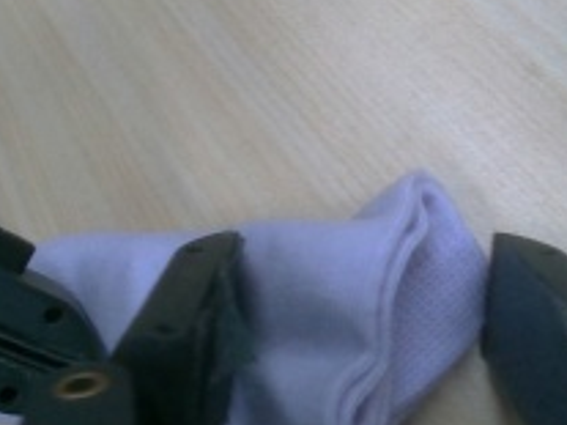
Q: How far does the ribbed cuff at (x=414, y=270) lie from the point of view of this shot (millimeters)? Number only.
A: 89
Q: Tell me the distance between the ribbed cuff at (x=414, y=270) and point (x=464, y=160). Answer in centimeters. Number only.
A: 4.3
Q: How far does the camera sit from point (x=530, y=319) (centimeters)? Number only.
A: 7.8
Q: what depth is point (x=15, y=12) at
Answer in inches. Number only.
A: 7.2
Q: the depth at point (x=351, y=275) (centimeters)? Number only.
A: 8.5
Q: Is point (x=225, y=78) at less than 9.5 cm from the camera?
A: No
